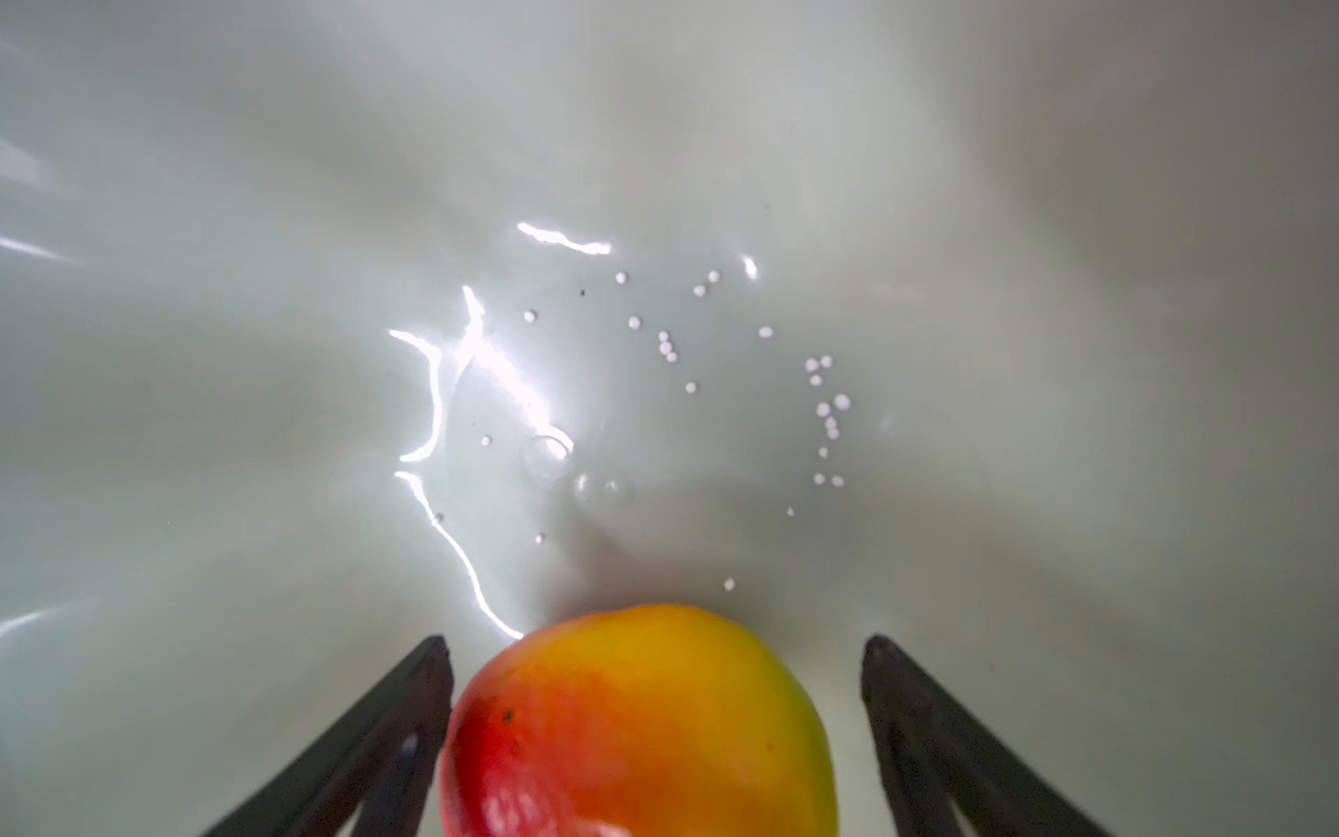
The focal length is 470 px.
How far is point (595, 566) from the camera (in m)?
0.122
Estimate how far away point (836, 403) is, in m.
0.100
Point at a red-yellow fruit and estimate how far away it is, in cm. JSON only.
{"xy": [639, 725], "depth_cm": 7.9}
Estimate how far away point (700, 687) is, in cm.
8.4
